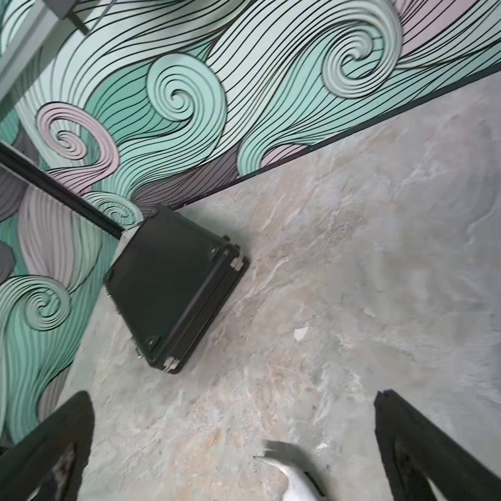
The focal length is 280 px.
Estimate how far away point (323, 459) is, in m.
0.278
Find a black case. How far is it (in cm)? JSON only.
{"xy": [173, 275], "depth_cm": 47.9}
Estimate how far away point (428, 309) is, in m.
0.288
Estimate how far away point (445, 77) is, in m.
0.428
